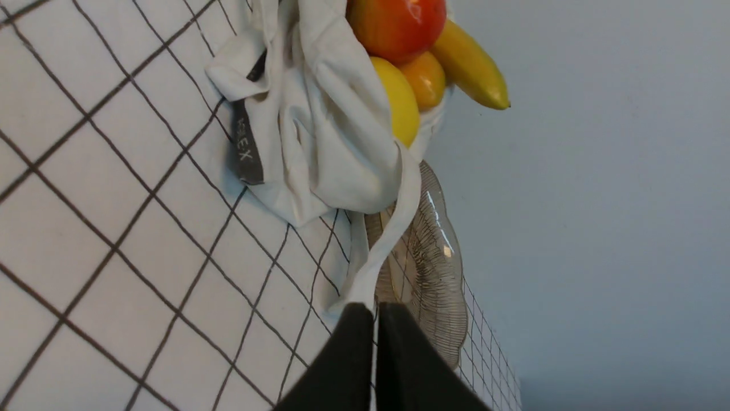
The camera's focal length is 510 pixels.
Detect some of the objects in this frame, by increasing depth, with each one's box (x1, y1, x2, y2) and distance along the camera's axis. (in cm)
1. white cloth: [206, 0, 448, 307], 36.5 cm
2. red apple: [347, 0, 447, 64], 39.3 cm
3. yellow lemon: [371, 57, 420, 147], 40.2 cm
4. yellow banana: [431, 19, 510, 110], 44.0 cm
5. orange fruit: [399, 52, 446, 111], 44.3 cm

